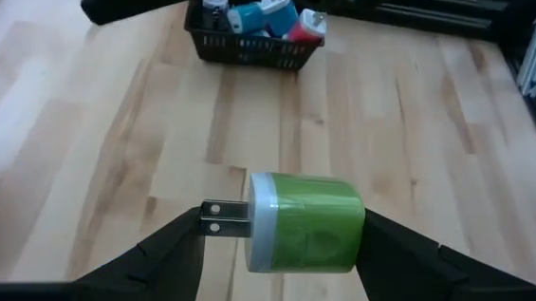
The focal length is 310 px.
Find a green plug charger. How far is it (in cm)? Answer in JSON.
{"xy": [311, 226], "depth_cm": 8.7}
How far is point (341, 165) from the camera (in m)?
0.324
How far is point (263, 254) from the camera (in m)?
0.088
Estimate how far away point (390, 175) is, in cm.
32.5
